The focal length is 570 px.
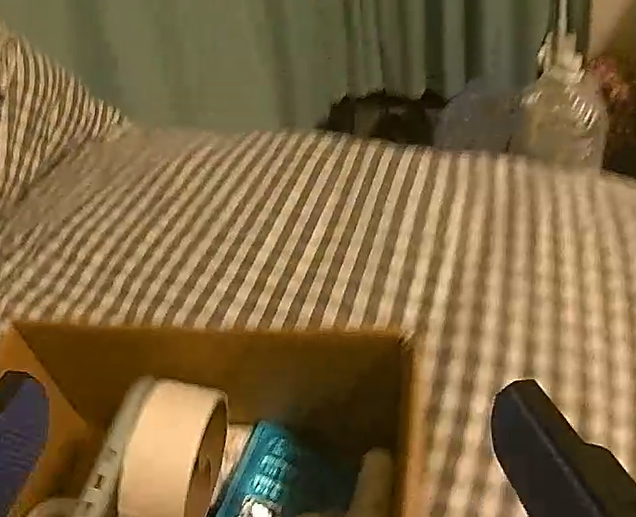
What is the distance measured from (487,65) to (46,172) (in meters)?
1.774

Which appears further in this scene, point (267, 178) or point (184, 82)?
point (184, 82)

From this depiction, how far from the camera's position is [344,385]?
0.277 m

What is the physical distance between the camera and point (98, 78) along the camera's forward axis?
3.271 ft

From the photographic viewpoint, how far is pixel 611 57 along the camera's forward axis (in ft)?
5.745

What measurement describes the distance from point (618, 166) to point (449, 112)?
0.596 metres

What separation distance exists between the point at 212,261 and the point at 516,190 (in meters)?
0.268

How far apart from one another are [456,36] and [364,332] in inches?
78.29

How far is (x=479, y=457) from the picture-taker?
30.7 centimetres

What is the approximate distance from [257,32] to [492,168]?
3.687 feet

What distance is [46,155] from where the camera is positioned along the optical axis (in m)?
0.606

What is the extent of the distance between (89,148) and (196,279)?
13.10 inches

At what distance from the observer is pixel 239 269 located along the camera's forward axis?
455 mm

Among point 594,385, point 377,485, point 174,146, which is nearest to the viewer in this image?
point 377,485

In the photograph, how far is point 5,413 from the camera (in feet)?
0.285

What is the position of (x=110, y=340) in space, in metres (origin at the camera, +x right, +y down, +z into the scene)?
(-0.107, 0.044, 0.282)

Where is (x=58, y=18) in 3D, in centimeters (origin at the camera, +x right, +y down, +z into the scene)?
(-45.7, -42.3, 87.7)

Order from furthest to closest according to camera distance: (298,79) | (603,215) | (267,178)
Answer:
1. (298,79)
2. (267,178)
3. (603,215)

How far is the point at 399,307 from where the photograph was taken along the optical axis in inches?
15.63

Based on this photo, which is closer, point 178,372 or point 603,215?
point 178,372

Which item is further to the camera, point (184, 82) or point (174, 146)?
point (184, 82)

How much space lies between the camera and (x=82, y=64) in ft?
3.127

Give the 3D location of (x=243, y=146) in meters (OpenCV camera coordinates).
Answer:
(-0.081, -0.122, 0.613)
